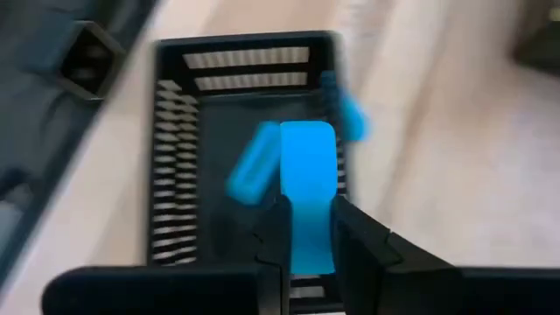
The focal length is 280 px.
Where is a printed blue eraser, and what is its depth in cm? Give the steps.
Pixel: (308, 139)
Opposite edges: (308, 121), (308, 274)
Span in the image = 274 - 121 = 153 px
Real span ≈ 5.0 cm
Distance = focal length * real span / span in the image = 280 * 5.0 / 153 = 9.2 cm
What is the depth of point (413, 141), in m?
0.21
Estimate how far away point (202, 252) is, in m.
0.20
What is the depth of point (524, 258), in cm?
19.2
